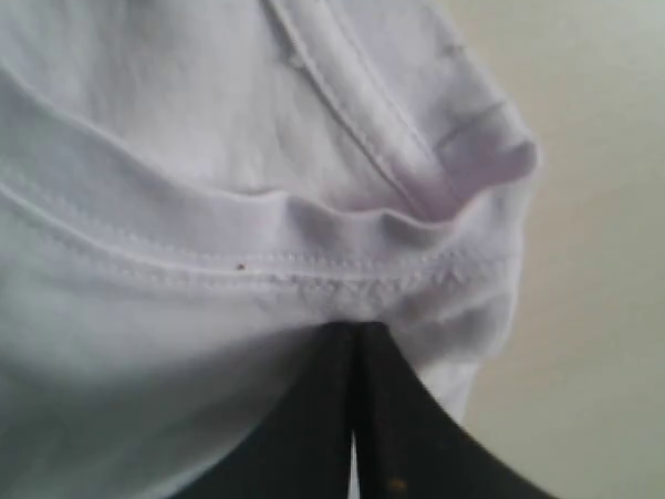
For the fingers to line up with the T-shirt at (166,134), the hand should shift 3 cm to the left.
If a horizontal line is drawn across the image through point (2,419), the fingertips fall above it.
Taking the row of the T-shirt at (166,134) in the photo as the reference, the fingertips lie below it.
